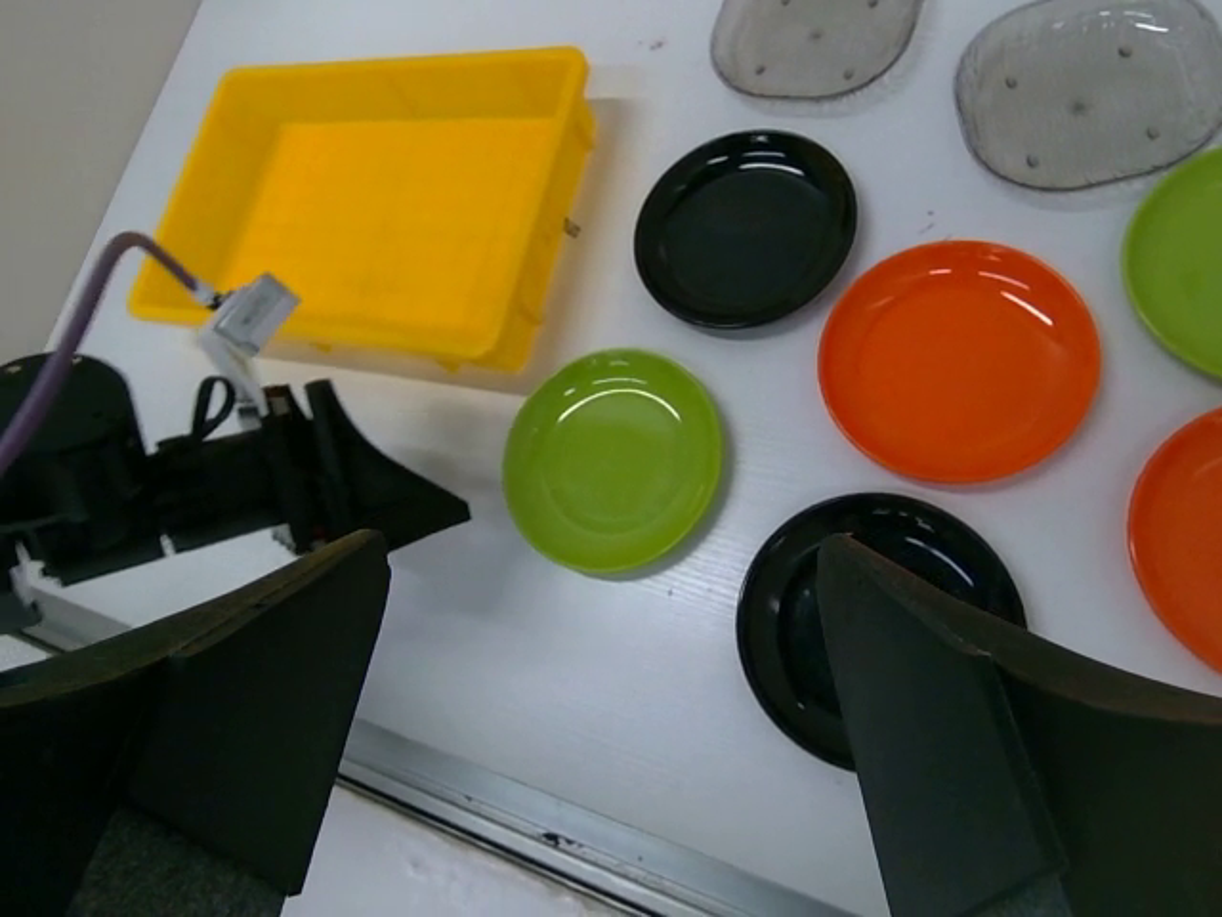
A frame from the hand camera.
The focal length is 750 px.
1. Looking at this photo, what's the depth of the black plate at x=749, y=224? Answer in a sentence.
I'd estimate 511mm.
2. Do you think the yellow plastic bin or the lime green plate at x=613, y=453 is closer to the camera? Answer in a sentence.
The closer one is the lime green plate.
3. How far is the lime green plate at x=613, y=453 away from the orange plate at x=961, y=348? Tell me briefly.
Looks like 224mm.
4. I need the width of the lime green plate at x=613, y=453. Tell me briefly.
Around 150mm across.
